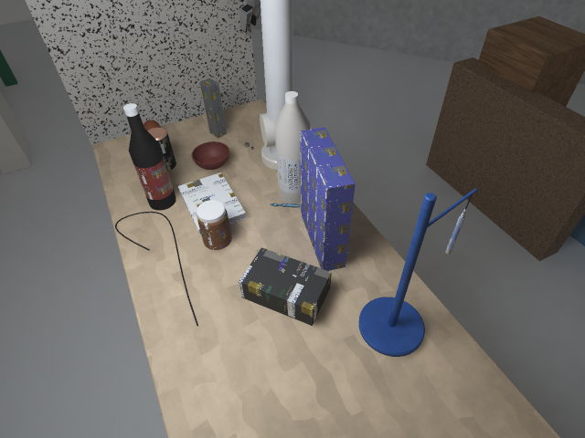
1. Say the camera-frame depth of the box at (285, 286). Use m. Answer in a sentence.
The depth of the box at (285, 286) is 0.87m.
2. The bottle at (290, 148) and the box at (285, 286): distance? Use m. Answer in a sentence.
distance from the bottle at (290, 148) to the box at (285, 286) is roughly 0.34m
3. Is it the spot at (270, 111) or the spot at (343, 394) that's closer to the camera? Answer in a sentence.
Looking at the spot at (270, 111) and the spot at (343, 394), the camera sits closer to the spot at (343, 394).
